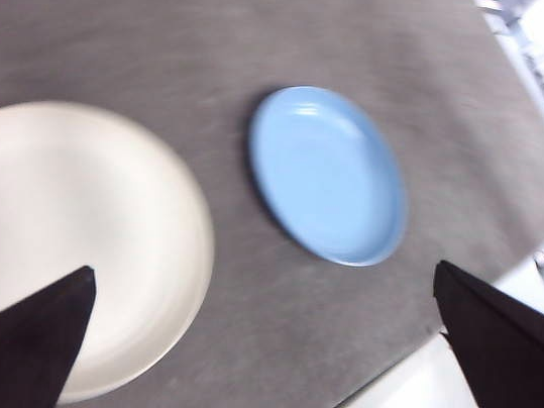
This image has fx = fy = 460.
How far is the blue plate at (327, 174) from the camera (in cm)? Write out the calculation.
Real span ≈ 20.3 cm
Edge pixels: (275, 90), (378, 262)
Span in the image = √((378 - 275)² + (262 - 90)²) = 200 px
Depth = focal length · real span / span in the image = 460 · 20.3 / 200 = 46.7 cm
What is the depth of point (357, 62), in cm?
62.4
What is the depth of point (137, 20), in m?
0.441
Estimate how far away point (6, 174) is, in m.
0.323
